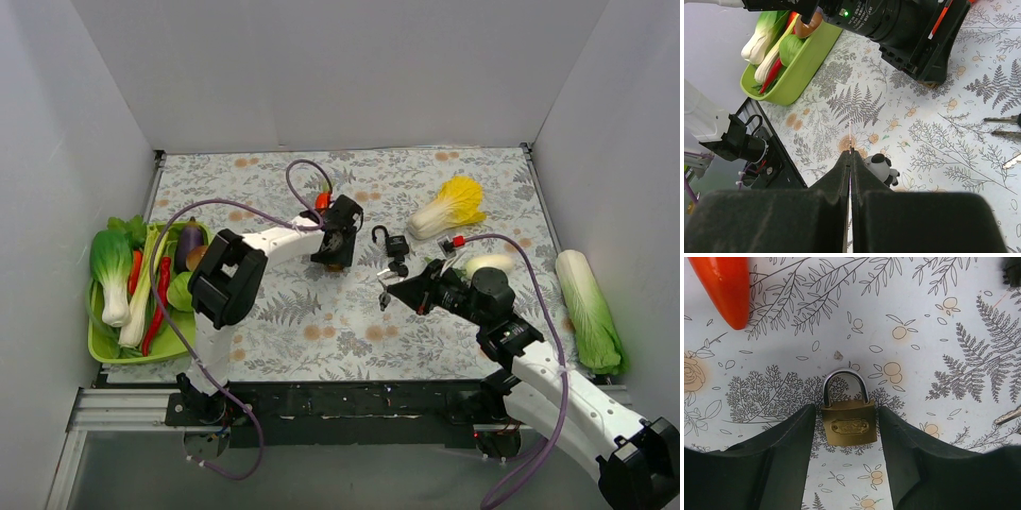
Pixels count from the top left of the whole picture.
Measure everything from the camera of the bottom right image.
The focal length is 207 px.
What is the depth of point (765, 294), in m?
0.120
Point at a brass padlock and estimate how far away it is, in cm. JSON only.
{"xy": [849, 426], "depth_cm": 14.2}
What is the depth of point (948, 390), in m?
0.145
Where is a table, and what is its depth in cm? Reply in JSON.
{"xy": [947, 336], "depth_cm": 13.0}
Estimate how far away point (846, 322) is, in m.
0.127
